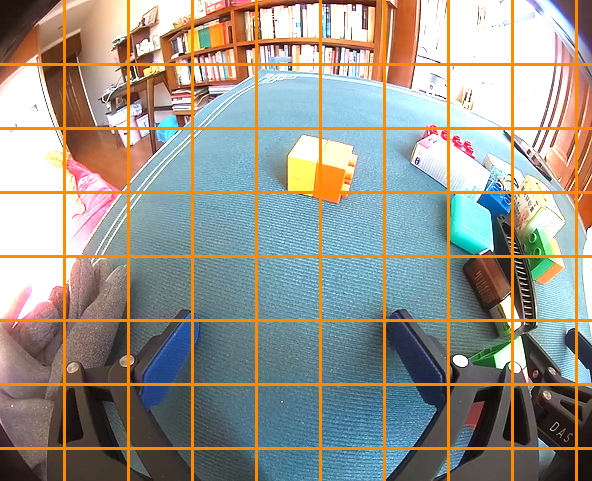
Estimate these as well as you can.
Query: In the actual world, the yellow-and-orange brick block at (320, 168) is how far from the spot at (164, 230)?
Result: Around 4.7 in.
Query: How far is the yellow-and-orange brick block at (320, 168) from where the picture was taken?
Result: Around 5.6 in.
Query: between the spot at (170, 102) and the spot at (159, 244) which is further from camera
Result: The spot at (170, 102).
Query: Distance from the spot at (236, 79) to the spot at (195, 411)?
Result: Around 59.4 in.
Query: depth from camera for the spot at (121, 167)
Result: Around 64.0 in.
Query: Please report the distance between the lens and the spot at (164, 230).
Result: Around 5.9 in.
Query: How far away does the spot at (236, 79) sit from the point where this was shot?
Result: Around 42.4 in.
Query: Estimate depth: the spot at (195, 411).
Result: Around 3.2 in.
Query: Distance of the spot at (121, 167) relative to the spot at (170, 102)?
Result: Around 30.4 in.
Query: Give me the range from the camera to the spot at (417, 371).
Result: Around 2.8 in.
